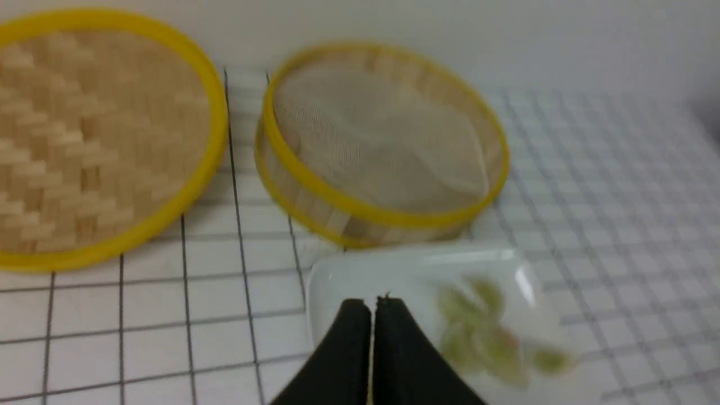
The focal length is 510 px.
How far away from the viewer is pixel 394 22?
0.592 metres

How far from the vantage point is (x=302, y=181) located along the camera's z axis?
42.0 centimetres

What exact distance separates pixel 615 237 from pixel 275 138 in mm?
464

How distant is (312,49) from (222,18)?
0.101 meters

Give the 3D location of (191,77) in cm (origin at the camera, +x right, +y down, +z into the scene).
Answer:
(-14.9, -11.4, 44.5)

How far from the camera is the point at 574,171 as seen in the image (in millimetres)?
704

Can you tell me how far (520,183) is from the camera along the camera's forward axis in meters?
0.651

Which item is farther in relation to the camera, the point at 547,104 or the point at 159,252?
the point at 547,104

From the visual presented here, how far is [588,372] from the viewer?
50.6cm

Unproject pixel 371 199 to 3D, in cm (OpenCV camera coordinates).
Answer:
(0.8, -0.8, 45.4)

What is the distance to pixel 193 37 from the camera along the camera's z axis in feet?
1.783

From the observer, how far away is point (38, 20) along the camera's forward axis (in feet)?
1.438

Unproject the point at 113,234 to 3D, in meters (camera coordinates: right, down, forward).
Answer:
(-0.182, 0.019, 0.373)

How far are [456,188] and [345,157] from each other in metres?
0.115

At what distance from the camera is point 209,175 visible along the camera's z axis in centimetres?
39.5

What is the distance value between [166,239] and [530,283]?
34.3 cm

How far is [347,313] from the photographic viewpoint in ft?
0.344

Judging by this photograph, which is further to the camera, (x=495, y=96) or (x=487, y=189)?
(x=495, y=96)

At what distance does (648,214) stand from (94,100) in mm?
685

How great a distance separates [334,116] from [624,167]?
478 mm

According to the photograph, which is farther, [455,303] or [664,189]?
[664,189]
